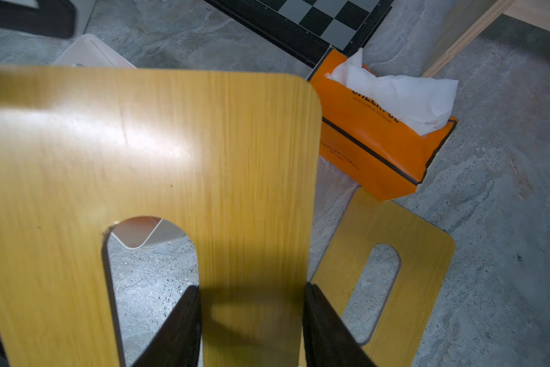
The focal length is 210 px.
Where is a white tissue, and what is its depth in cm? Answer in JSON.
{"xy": [417, 100], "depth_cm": 21.3}
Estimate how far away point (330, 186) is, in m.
0.286
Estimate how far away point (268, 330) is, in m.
0.082
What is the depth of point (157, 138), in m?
0.076
